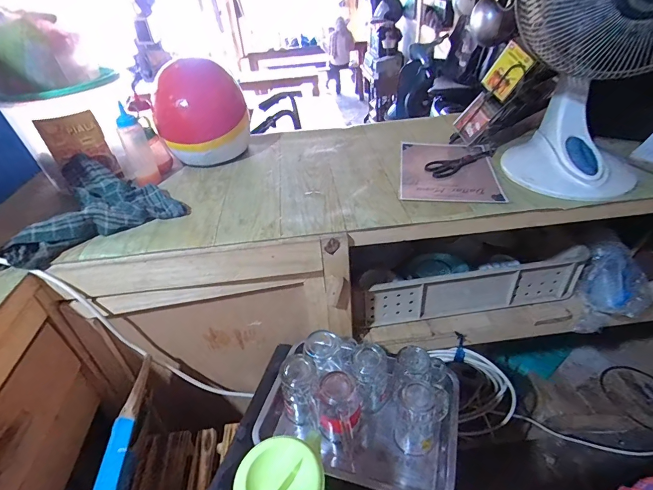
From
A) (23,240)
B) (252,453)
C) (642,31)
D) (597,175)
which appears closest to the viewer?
(252,453)

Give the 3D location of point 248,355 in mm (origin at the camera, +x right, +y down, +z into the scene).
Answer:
(-195, 277, 923)

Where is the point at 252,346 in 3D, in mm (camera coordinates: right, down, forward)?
(-180, 249, 905)

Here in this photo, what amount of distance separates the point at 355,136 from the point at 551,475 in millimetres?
1378

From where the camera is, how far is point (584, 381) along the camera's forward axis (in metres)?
1.34

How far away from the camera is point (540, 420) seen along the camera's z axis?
1297 mm

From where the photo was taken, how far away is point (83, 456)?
0.83m

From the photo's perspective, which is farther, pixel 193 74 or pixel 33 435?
pixel 193 74

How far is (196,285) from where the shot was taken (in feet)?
2.42

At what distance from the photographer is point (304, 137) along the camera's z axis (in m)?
1.11

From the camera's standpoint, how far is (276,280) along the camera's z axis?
2.477 feet

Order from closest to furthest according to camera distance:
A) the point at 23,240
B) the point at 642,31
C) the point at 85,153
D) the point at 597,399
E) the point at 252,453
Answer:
the point at 252,453
the point at 642,31
the point at 23,240
the point at 85,153
the point at 597,399

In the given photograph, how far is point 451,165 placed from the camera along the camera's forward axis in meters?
0.90

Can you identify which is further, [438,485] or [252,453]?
[438,485]

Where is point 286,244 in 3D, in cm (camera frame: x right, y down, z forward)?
(-7.6, -0.1, 70.1)

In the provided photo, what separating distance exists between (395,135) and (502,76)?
0.30m

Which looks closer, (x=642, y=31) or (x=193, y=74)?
(x=642, y=31)

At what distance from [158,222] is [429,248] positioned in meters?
0.68

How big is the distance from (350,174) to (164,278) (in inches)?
18.73

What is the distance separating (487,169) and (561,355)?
98.3cm

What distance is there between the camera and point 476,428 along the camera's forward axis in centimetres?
110.3

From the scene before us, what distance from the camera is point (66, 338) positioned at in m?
0.74

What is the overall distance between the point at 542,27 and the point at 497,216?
1.122 ft
